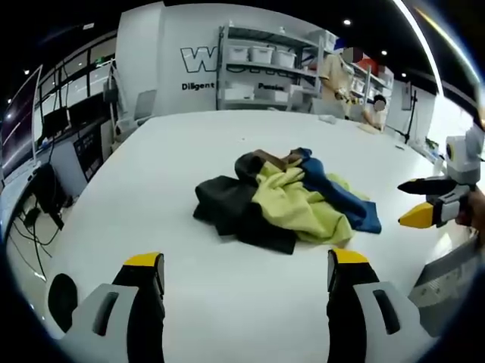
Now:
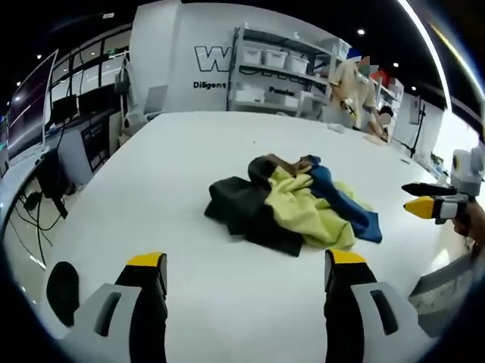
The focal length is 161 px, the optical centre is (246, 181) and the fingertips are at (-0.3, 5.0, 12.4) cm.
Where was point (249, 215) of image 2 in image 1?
[236, 214]
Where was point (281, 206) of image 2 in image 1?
[270, 203]
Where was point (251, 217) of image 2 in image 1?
[238, 216]
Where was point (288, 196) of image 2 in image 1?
[278, 191]
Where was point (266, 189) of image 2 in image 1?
[253, 186]
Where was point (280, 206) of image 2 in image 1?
[268, 202]
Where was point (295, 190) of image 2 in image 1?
[285, 185]
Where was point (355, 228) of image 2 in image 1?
[351, 220]
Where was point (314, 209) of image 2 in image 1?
[306, 204]
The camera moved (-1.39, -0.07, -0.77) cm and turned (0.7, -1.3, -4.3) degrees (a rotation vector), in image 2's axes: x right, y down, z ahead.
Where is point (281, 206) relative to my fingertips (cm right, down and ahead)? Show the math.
Match in image 1: (270, 203)
Lens distortion: small
Without the rotation = (270, 203) rotated by (-0.7, 1.3, 4.3) degrees = (272, 207)
Disparity in x = 272 − 281 = -9 px, too small to triangulate
Estimated depth ≈ 21.4 cm
Right of the camera ≈ 4.8 cm
Down from the camera ≈ 3.5 cm
Offset = (right, down, depth) − fingertips = (4.8, 3.5, 21.4) − (-0.3, 5.0, 12.4) = (5.1, -1.5, 9.0) cm
Between the fingers? no
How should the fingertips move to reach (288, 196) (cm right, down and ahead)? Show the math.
Match in image 1: (278, 191)
Lens distortion: small
Without the rotation = (278, 191) rotated by (-0.7, 1.3, 4.3) degrees = (281, 196)
Disparity in x = 281 − 288 = -7 px, too small to triangulate
Estimated depth ≈ 24.7 cm
Right of the camera ≈ 6.7 cm
Down from the camera ≈ 2.3 cm
Offset = (right, down, depth) − fingertips = (6.7, 2.3, 24.7) − (-0.3, 5.0, 12.4) = (7.0, -2.7, 12.3) cm
Between the fingers? no
